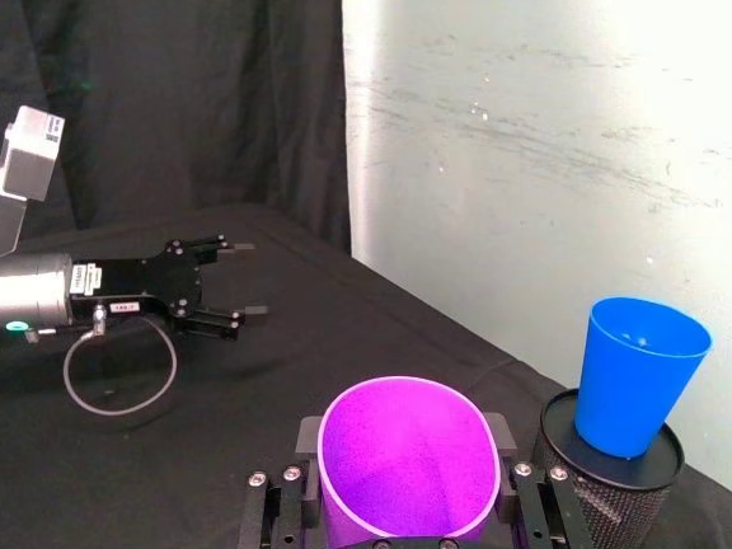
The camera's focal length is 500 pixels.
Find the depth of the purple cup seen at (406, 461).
17.0 cm.
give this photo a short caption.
robot gripper holding a cup
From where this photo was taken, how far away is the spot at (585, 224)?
75.4 cm.
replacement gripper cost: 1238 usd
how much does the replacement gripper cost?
1238 usd
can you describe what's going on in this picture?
a gripper at the bottom of the view is holding a purple cup over a surface covered in black cloth. to the right, a blue cup sits on top of a black mesh holder next to a scuffed pale panel. another robot arm with an open black gripper reaches in from the left.
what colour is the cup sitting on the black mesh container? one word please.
blue
